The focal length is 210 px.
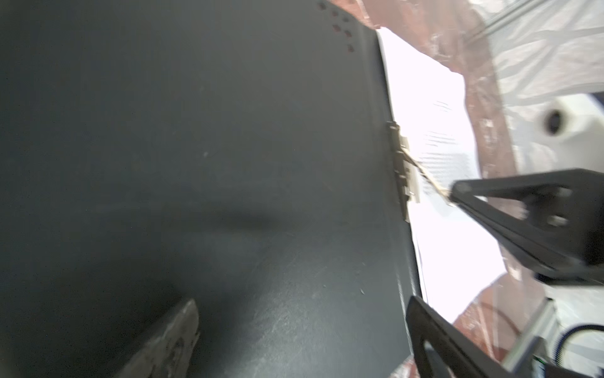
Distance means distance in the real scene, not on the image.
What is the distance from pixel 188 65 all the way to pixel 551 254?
0.838ft

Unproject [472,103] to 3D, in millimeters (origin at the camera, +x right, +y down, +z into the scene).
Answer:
(344, -159, 423)

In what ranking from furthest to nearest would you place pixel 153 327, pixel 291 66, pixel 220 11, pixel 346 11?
pixel 346 11
pixel 291 66
pixel 220 11
pixel 153 327

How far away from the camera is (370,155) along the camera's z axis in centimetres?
19.6

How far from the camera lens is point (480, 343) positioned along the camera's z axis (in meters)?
0.268

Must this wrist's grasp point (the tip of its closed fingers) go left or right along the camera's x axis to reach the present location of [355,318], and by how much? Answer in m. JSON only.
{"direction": "right", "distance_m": 0.041}

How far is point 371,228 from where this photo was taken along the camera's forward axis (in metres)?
0.181

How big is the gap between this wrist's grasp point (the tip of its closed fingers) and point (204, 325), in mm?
47

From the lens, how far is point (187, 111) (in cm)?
11.2

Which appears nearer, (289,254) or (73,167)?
(73,167)

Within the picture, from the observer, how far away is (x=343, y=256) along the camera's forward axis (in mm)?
158

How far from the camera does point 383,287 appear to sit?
0.583 feet

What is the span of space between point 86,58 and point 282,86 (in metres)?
0.100

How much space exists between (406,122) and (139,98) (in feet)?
0.803

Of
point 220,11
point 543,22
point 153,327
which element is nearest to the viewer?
point 153,327

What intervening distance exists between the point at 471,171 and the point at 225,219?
1.281 ft

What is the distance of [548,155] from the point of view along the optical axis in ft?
1.791

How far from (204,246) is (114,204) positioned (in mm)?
41

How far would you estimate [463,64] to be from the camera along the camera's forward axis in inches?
16.79

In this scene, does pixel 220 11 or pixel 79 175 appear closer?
pixel 79 175

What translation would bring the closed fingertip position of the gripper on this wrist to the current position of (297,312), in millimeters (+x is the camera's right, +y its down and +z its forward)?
(-2, 20, 36)

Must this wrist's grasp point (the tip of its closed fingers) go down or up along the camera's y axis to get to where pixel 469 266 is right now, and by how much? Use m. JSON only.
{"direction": "down", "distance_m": 0.046}

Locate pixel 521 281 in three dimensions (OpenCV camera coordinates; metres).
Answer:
(0.431, 0.170, 0.413)

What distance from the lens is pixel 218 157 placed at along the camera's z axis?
118 millimetres

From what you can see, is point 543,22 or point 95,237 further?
point 543,22

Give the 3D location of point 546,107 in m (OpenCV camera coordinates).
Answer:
(0.642, -0.197, 0.553)

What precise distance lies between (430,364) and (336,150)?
131 millimetres
